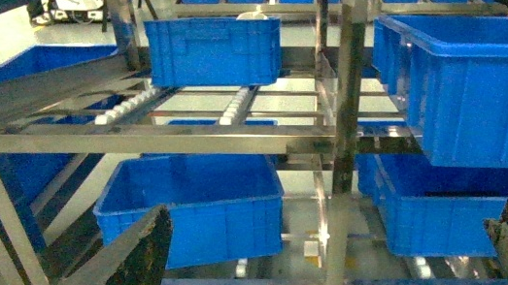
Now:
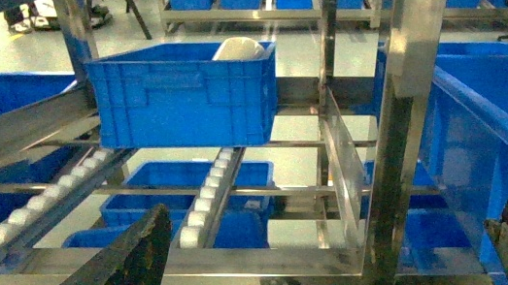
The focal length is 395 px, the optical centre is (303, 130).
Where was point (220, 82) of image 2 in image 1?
[240, 36]
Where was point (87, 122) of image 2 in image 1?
[129, 80]
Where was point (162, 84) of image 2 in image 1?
[198, 37]
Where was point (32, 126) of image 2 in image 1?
[93, 76]
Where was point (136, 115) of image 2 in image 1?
[178, 60]
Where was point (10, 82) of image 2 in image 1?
[62, 52]
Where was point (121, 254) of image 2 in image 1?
on the gripper
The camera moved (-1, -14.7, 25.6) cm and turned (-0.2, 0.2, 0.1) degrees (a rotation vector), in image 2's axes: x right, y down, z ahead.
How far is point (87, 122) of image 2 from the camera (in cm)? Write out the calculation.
Match in image 1: (129, 80)
Lens distortion: small
With the camera's turn undone = (129, 80) rotated by (0.2, -0.2, -0.1) degrees = (127, 79)
Parallax in y = 79 - 122 = -43 px
Pixels from centre = 79 - 130 = -51 px
Depth = (focal length · move down - pixels from centre · move ahead) / parallax = (395 · (-14.7) - (-51) · 25.6) / (-43) = (-5806.5 - (-1305.6)) / (-43) = -4500.9 / (-43) = 104.7 cm
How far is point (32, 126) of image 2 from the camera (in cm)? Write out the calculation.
Match in image 1: (93, 76)
Lens distortion: small
With the camera's turn undone = (93, 76) rotated by (0.2, -0.2, -0.1) degrees = (91, 75)
Parallax in x = 91 - 32 = 59 px
Pixels from centre = 91 - 303 = -212 px
Depth = (focal length · move right - pixels from centre · move ahead) / parallax = (395 · (-1) - (-212) · 25.6) / 59 = (-395 - (-5427.2)) / 59 = 5032.2 / 59 = 85.3 cm
